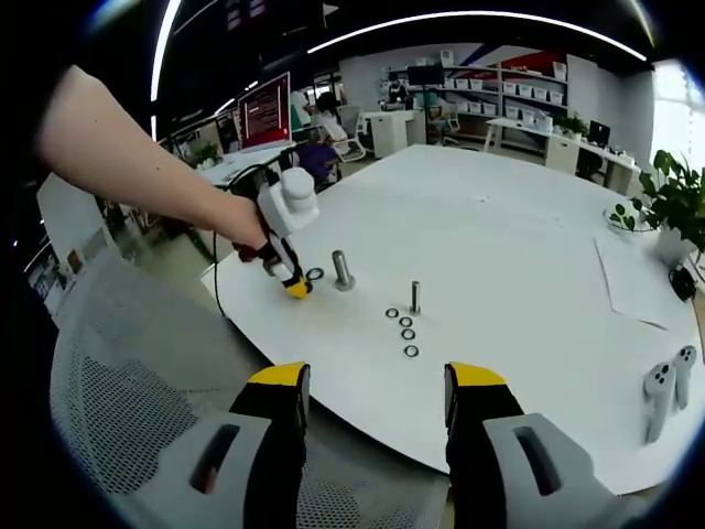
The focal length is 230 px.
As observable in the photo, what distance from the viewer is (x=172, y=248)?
2376 millimetres

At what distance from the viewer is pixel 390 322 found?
1.045 ft

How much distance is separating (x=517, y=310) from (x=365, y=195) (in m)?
0.509

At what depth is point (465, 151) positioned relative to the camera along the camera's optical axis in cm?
96.3

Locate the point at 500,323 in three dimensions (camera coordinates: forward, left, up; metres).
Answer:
(0.281, -0.188, -0.084)

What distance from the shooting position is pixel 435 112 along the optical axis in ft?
10.848

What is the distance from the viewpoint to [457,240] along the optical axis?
0.437 metres

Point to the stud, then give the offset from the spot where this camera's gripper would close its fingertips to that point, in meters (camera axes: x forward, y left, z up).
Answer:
(340, 272), offset (0.236, 0.052, 0.041)

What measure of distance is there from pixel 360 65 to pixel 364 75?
0.304m

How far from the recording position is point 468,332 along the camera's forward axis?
283 millimetres

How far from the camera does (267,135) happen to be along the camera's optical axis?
651mm

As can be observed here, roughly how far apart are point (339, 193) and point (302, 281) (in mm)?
430

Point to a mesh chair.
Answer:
(133, 440)

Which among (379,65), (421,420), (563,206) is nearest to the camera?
(421,420)

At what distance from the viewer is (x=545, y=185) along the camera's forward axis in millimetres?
615

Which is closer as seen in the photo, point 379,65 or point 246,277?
point 246,277

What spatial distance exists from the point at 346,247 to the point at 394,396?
0.309 metres

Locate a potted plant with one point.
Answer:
(674, 209)

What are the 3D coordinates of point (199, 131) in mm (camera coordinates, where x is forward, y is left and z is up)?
(3531, 3686, 2917)

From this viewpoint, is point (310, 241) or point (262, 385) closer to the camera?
point (262, 385)
